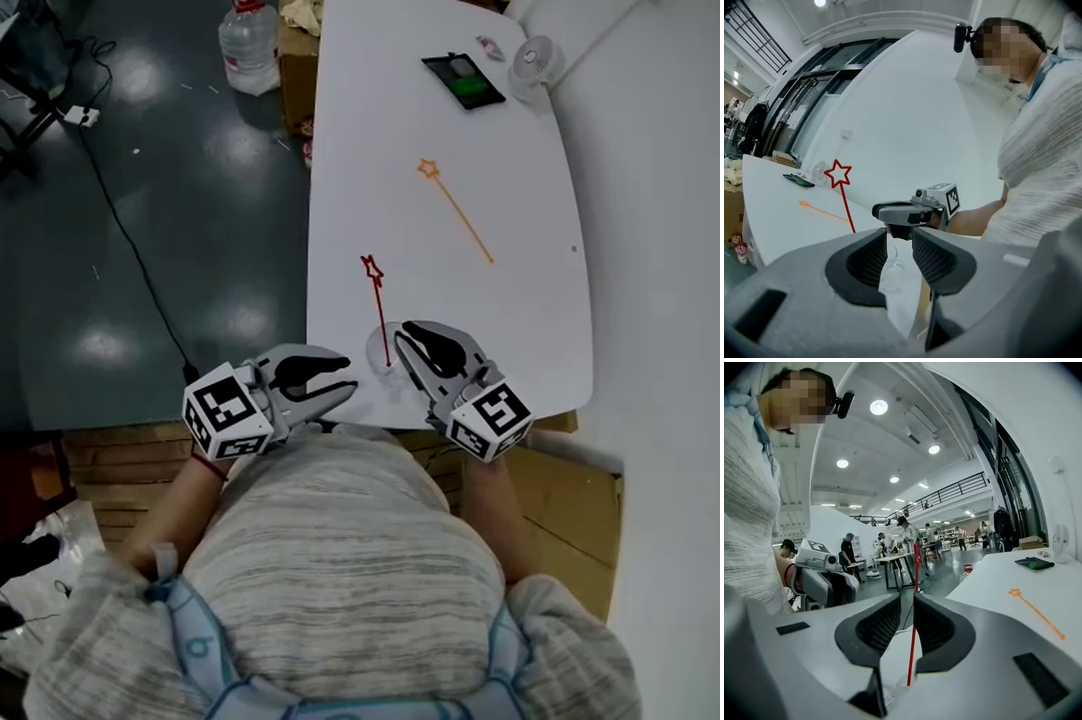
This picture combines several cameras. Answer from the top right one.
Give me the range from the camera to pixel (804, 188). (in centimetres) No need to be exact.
47 cm.

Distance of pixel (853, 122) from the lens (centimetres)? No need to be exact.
88 cm.

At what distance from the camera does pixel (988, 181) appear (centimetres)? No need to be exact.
81 cm.

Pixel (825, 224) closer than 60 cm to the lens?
Yes.

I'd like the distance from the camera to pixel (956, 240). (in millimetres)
74 mm.

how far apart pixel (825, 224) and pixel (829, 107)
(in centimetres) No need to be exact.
198 cm.

